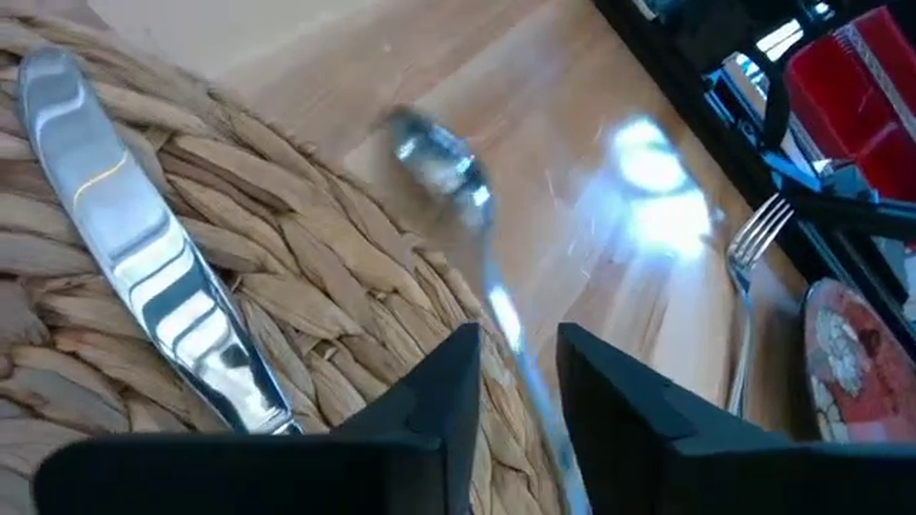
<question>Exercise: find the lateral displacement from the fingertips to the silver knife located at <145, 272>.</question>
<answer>Probably 8.9 cm left.</answer>
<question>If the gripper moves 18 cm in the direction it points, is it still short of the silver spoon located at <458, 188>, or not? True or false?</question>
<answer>false</answer>
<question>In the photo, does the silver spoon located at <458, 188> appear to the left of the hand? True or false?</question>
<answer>true</answer>
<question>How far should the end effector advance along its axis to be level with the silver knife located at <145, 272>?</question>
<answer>1.0 cm in the pointing direction.</answer>
